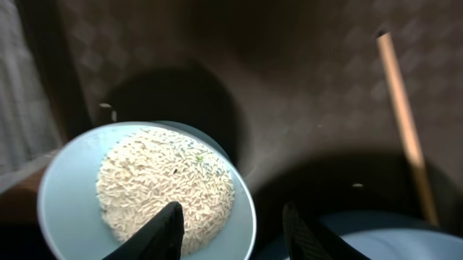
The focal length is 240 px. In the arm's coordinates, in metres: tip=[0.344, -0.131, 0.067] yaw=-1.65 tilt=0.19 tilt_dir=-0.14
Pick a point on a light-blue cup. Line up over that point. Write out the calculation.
Light-blue cup: pixel (79, 238)
Going straight down, the gripper lands at: (230, 151)
Offset right in the image ≈ -0.094 m
Offset up in the image ≈ -0.047 m
Image right, in the arm's axes = (cos(yaw), sin(yaw)) = (cos(-1.65), sin(-1.65)) = (-0.079, -0.997)
Image up, in the arm's axes = (-sin(yaw), cos(yaw)) = (0.997, -0.079)
Move = offset right * image right + offset up * image up = -0.094 * (-0.079, -0.997) + (-0.047) * (0.997, -0.079) = (-0.039, 0.097) m
Goal = tip + move = (0.344, -0.131) + (-0.039, 0.097) = (0.305, -0.034) m
Length of the move = sqrt((-0.039)^2 + 0.097^2) = 0.105 m
Lined up already (within 0.02 m)? 0.105 >= 0.02, so no
